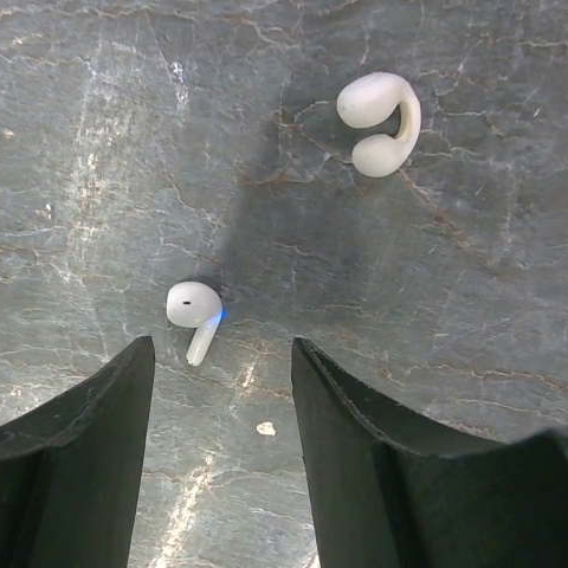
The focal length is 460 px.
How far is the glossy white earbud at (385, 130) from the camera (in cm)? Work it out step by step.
Physical size: about 2.7 cm
Edge pixels: (369, 75), (396, 168)
Size in the image = sqrt((396 - 369)^2 + (168 - 75)^2) = 97 px
Distance from the camera = focal length * physical size / size in the image = 460 * 2.7 / 97 = 12.8 cm
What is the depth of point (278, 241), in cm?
15.1
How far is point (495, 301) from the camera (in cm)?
15.2
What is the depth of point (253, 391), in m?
0.17
